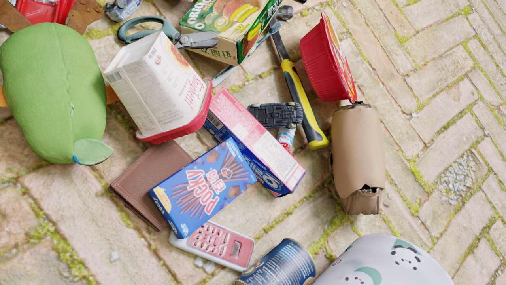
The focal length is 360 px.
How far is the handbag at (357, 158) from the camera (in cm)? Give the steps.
Opposite edges: (358, 101), (357, 214)
Actual size ≈ 20.8 cm
Size in pixels = √((358 − 357)² + (214 − 101)²) = 113 px
Depth = focal length × actual size / size in pixels = 360 × 20.8 / 113 = 66.3 cm
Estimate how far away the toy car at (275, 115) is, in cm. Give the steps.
Opposite edges: (247, 110), (302, 109)
Actual size ≈ 9.9 cm
Size in pixels = √((302 − 247)² + (110 − 109)²) = 55 px
Depth = focal length × actual size / size in pixels = 360 × 9.9 / 55 = 64.8 cm
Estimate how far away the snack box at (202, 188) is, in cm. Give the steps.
Opposite edges: (163, 216), (246, 161)
Actual size ≈ 15.2 cm
Size in pixels = √((246 − 163)² + (216 − 161)²) = 100 px
Depth = focal length × actual size / size in pixels = 360 × 15.2 / 100 = 54.7 cm
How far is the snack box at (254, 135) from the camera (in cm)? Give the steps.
Opposite edges: (209, 103), (295, 187)
Actual size ≈ 20.6 cm
Size in pixels = √((295 − 209)² + (187 − 103)²) = 120 px
Depth = focal length × actual size / size in pixels = 360 × 20.6 / 120 = 61.8 cm
